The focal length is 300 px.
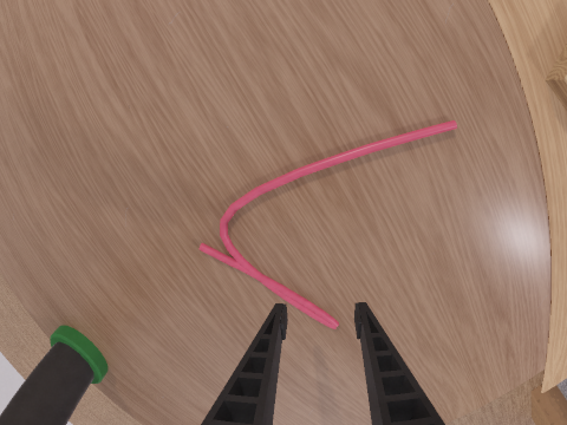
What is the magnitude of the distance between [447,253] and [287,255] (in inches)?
4.93

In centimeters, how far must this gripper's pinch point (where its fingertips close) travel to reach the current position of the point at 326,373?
14.9

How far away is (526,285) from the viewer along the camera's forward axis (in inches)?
8.15

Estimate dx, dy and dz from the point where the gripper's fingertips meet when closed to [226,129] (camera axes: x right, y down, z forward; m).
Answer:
(-0.060, -0.112, 0.033)

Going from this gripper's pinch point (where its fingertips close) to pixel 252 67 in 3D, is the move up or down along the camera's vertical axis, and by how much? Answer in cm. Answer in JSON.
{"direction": "up", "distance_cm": 14.9}

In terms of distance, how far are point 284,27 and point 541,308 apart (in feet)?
1.17

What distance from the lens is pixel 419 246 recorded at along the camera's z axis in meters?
0.20

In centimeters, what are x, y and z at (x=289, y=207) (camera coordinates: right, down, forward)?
(0.5, -0.4, 20.6)

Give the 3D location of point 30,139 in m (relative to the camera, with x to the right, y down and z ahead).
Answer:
(-0.253, -0.070, 0.212)

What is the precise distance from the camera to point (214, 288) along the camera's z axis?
238 mm

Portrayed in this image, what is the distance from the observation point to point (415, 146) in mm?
181

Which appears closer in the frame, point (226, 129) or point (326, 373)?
point (226, 129)

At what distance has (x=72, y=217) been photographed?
0.764 ft

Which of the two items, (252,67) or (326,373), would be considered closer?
(252,67)

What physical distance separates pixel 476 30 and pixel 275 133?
0.16m

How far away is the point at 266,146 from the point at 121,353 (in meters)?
0.30

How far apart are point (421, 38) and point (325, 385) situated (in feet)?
1.05

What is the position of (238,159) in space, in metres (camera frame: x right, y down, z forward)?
(-0.031, -0.036, 0.198)

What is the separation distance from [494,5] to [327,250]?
226 millimetres

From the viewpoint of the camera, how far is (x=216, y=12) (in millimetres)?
164

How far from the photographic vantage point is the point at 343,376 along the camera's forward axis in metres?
0.26

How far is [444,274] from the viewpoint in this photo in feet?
0.69

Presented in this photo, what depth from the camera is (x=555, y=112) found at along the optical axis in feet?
0.50
